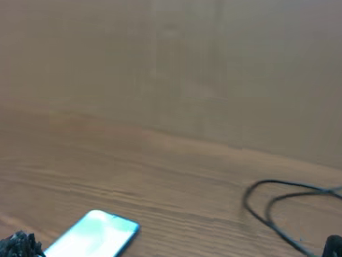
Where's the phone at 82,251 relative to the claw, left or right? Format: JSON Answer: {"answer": "left"}
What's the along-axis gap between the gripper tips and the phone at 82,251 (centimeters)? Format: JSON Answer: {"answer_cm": 17.4}
